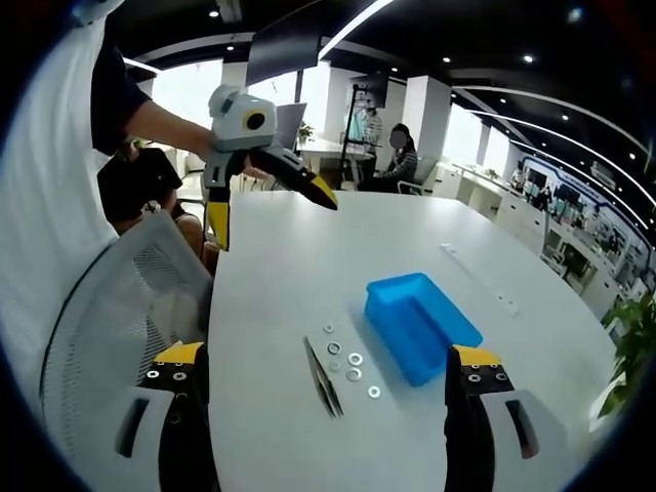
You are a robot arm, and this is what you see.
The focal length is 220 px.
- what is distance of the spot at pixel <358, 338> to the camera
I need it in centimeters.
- 29.3 cm
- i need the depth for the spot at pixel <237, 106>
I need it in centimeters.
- 18.8 cm
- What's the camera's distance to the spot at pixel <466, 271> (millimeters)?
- 475 mm
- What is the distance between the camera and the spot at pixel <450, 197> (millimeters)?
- 2754 mm
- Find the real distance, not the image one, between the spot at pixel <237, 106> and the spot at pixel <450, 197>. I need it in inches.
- 127.3 in
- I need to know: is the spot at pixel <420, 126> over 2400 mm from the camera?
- Yes
